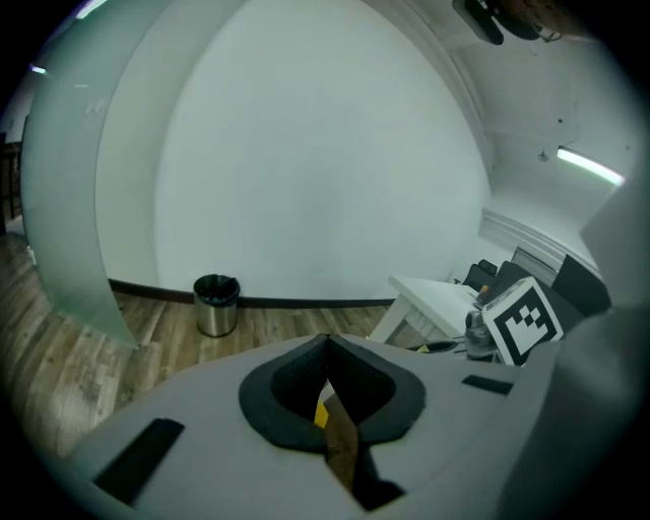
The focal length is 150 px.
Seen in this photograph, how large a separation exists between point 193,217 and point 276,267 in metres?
0.56

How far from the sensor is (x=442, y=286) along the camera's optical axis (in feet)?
1.66

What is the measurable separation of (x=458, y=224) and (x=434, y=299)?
2.27 metres

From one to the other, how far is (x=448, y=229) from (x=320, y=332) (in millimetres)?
2012

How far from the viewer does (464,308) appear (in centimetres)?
39.1

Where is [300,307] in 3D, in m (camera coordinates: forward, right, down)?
(1.213, -0.216, 0.395)

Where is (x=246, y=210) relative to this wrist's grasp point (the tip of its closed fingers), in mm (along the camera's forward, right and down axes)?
(633, -435, -312)

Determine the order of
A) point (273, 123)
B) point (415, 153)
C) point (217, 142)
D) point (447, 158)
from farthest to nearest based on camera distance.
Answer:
point (447, 158) > point (415, 153) > point (273, 123) > point (217, 142)

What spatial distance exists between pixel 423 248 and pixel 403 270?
353mm

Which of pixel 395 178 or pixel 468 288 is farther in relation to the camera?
pixel 395 178

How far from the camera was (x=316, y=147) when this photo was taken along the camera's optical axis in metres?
0.73

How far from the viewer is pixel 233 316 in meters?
0.76

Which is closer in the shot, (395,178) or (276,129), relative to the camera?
(276,129)

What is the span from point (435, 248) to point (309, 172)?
181.4 centimetres

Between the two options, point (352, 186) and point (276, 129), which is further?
point (352, 186)

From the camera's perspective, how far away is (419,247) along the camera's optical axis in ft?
5.12

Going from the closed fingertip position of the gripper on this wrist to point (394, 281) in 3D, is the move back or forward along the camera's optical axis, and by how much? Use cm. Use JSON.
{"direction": "forward", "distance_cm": 27.1}

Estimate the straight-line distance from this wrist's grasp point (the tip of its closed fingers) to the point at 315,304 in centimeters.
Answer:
121.4

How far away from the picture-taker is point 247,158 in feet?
2.06

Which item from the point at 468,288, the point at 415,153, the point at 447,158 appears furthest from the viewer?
the point at 447,158

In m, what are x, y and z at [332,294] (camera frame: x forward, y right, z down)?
(1.311, 0.053, 0.304)

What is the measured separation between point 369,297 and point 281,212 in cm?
122.2

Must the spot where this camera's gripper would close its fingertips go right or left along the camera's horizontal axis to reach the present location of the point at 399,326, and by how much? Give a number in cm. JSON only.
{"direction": "right", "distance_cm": 19.0}

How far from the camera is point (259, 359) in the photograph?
0.07 meters

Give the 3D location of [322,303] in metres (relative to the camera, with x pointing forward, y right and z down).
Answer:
(1.307, -0.035, 0.385)

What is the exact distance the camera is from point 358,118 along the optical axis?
0.72m

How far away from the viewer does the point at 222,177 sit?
0.62 metres
